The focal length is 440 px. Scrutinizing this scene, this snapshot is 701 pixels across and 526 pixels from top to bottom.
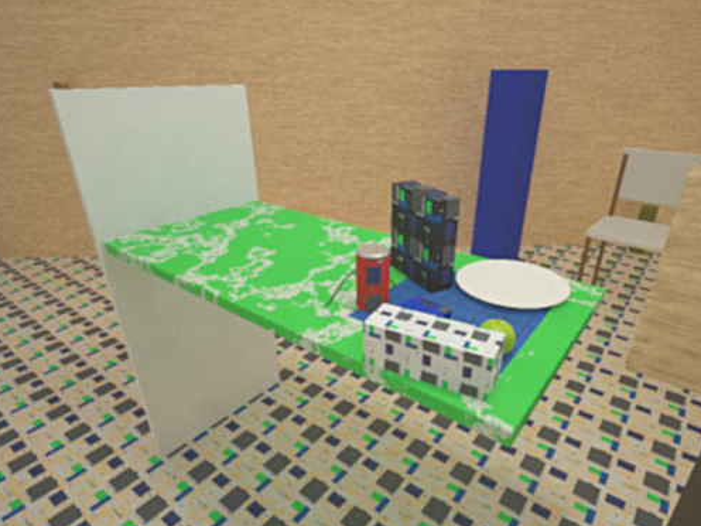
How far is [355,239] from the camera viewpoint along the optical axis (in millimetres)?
1228

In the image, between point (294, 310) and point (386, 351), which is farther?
point (294, 310)

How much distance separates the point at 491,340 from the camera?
2.015 feet

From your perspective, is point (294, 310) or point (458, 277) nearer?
point (294, 310)

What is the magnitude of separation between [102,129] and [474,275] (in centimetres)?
100.8

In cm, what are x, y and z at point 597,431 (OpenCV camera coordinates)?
(94.8, 64.6, 159.0)

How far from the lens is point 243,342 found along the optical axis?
68.10 inches

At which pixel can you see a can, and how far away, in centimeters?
[372,276], 80.9 centimeters

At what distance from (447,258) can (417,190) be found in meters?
0.15

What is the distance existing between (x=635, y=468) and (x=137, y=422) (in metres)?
1.85

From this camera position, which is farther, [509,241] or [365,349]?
[509,241]

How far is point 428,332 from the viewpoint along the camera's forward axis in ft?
2.09

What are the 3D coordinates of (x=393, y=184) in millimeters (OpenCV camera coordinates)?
(98, -171, 972)

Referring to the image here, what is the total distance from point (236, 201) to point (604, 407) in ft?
5.41

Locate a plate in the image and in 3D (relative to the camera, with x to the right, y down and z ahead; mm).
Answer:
[513, 283], at (360, 45, 941)

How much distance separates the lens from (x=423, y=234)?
2.947 feet

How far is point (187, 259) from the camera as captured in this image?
3.666 ft

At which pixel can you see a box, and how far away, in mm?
(424,234), 893 mm

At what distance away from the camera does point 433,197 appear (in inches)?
33.90

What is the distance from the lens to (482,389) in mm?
599
